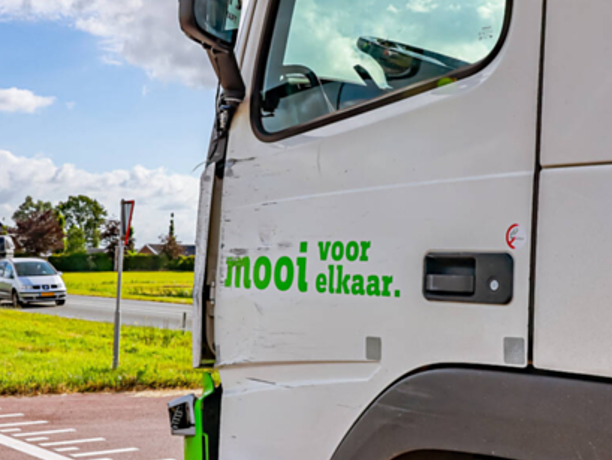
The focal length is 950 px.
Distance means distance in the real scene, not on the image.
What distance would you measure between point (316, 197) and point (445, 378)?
25.4 inches

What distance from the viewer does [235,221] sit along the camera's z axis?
2699 millimetres

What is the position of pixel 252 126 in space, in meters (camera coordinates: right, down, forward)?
(-0.15, -0.29, 2.68)

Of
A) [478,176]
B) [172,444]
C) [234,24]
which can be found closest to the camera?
[478,176]

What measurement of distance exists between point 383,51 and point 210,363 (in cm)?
104

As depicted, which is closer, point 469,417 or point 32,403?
point 469,417

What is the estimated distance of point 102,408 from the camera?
33.6ft

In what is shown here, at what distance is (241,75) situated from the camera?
2721mm

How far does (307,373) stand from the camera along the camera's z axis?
2405 millimetres

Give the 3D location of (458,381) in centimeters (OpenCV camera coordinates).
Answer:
(31, 31, 193)

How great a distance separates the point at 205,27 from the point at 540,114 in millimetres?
990

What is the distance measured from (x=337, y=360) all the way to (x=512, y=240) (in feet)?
1.98

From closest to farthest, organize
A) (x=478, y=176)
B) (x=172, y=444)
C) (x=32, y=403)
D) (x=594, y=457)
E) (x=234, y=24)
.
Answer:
(x=594, y=457), (x=478, y=176), (x=234, y=24), (x=172, y=444), (x=32, y=403)

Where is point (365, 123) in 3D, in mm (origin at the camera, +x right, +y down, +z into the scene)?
(144, -256, 2304)

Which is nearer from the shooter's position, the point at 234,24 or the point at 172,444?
the point at 234,24

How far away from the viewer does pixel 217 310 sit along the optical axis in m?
2.75

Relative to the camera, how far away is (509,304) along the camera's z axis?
1893mm

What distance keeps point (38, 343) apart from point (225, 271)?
50.6 ft

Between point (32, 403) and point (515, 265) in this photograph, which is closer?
point (515, 265)

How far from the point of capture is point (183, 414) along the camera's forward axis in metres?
2.82

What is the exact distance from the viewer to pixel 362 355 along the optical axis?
7.32 feet

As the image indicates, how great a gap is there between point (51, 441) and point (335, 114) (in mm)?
6633

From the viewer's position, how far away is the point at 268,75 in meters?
2.68
